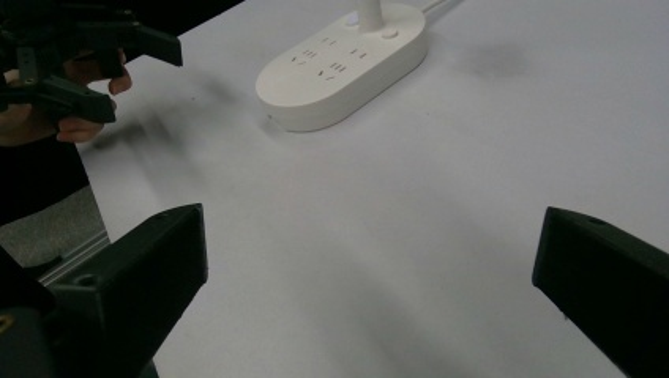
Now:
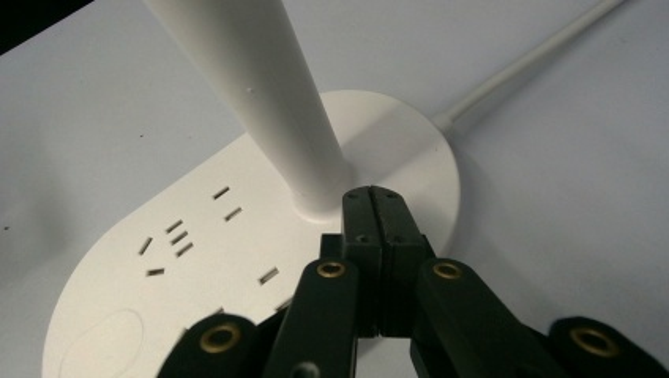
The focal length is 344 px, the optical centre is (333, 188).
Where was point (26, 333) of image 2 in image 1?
[221, 123]
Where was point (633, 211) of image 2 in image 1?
[499, 31]
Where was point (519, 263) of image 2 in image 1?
[456, 52]
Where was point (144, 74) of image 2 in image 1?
[255, 36]
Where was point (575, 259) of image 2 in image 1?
[478, 46]
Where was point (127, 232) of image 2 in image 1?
[283, 58]
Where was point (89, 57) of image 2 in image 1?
[217, 36]
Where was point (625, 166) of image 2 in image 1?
[496, 20]
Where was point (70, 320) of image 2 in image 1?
[265, 83]
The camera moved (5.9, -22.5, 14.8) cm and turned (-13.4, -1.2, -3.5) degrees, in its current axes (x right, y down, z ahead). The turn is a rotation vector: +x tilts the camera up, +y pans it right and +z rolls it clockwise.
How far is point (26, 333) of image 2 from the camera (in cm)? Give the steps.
In image 1: (221, 123)
Lens distortion: small
Without the rotation = (221, 123) rotated by (13.4, 1.2, 3.5) degrees = (228, 28)
Shift in y = 28 - 333 = -305 px
Pixels from centre = 28 - 188 = -160 px
Depth = (focal length * move down - pixels from centre * move ahead) / shift = (344 * (-22.5) - (-160) * 14.8) / (-305) = (-7740 - (-2368)) / (-305) = -5372 / (-305) = 17.6 cm
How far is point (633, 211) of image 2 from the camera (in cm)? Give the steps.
In image 1: (499, 31)
Lens distortion: small
Without the rotation = (499, 31) rotated by (13.4, 1.2, 3.5) degrees = (547, -69)
Shift in y = -69 - 211 = -280 px
Pixels from centre = -69 - 188 = -257 px
Depth = (focal length * move down - pixels from centre * move ahead) / shift = (344 * (-22.5) - (-257) * 14.8) / (-280) = (-7740 - (-3803.6)) / (-280) = -3936.4 / (-280) = 14.1 cm
